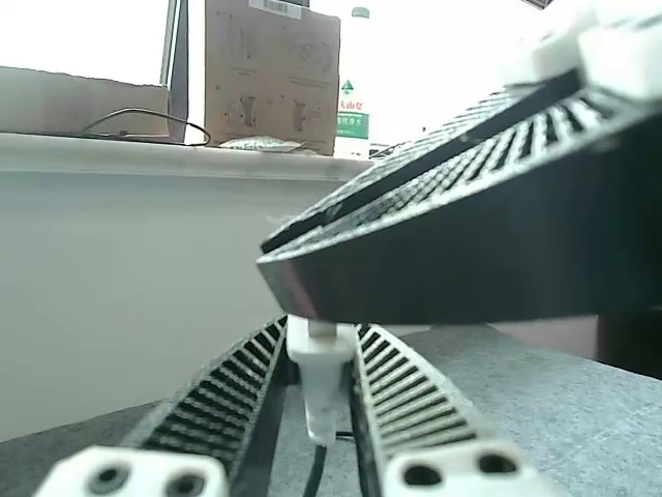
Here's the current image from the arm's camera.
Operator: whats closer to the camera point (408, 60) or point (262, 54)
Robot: point (262, 54)
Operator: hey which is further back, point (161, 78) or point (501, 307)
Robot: point (161, 78)
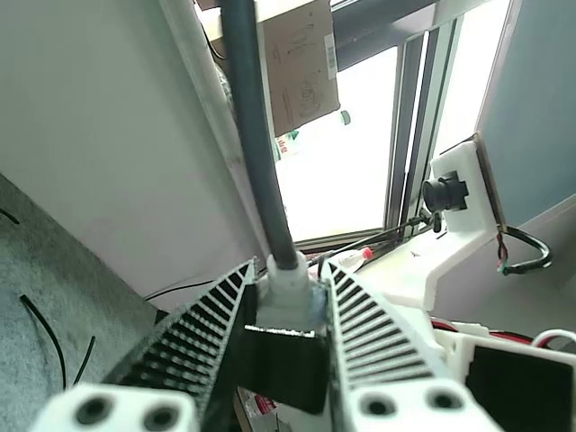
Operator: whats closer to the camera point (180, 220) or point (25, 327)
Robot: point (25, 327)
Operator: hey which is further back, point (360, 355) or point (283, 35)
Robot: point (283, 35)
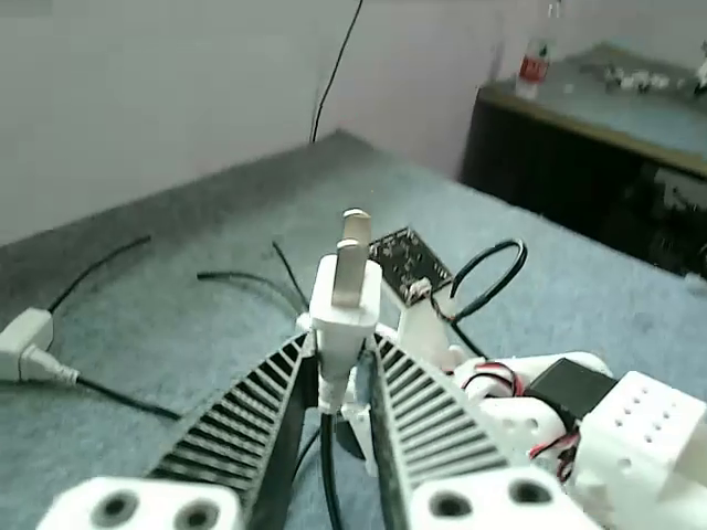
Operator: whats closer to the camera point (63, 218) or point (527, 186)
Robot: point (63, 218)
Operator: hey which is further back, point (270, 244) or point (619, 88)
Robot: point (619, 88)
